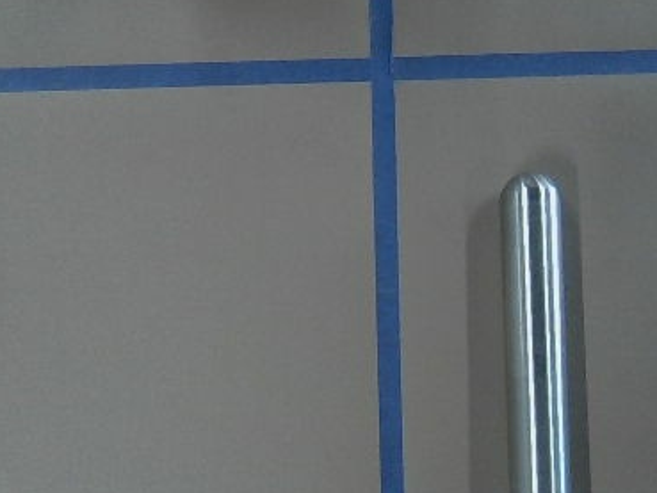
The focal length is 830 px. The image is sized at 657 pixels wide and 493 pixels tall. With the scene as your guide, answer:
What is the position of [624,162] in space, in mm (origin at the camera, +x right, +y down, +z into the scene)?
(124, -35, 353)

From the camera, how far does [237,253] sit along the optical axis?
35.2cm

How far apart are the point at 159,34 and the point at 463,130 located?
0.13 meters

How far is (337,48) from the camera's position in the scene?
356 mm

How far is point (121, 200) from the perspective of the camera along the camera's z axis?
0.35m

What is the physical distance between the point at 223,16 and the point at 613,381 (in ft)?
0.74

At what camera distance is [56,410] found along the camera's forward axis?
0.35 metres

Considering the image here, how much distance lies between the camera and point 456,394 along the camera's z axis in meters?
0.35

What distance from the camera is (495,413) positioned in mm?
348

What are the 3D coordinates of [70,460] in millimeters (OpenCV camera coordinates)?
(-111, 91, 348)

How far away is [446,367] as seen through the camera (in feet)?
1.15

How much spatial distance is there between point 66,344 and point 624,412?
23.9 cm

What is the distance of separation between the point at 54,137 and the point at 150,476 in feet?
0.49

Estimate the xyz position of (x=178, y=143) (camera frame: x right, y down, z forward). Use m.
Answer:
(-0.063, -0.043, 0.354)

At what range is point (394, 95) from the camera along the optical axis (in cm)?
35.5

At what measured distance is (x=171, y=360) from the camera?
0.35 m

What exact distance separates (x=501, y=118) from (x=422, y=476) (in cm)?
15.5

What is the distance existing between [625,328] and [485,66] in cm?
12.5
